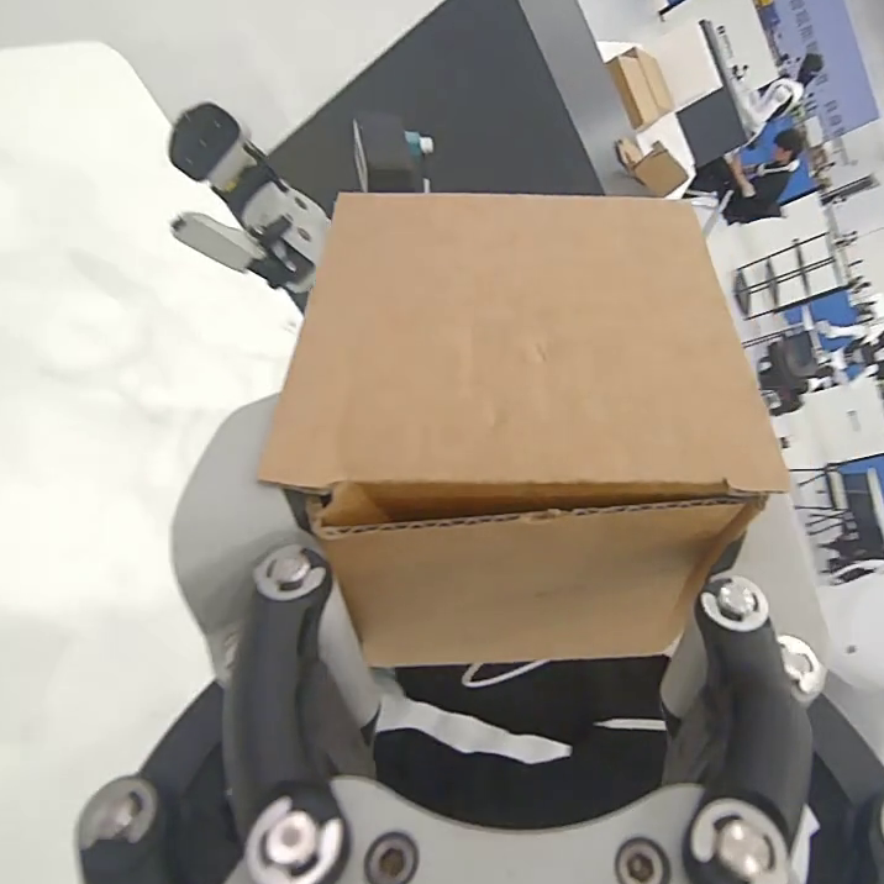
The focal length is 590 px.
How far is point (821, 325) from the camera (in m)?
6.361
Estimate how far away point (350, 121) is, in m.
1.123
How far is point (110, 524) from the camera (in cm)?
49.0
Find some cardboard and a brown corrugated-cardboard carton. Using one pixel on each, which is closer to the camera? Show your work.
Cardboard: pixel (635, 70), depth: about 190.9 cm
Brown corrugated-cardboard carton: pixel (525, 437), depth: about 9.6 cm
Compare the depths: 9.6 < 190.9
Closer to the camera: brown corrugated-cardboard carton
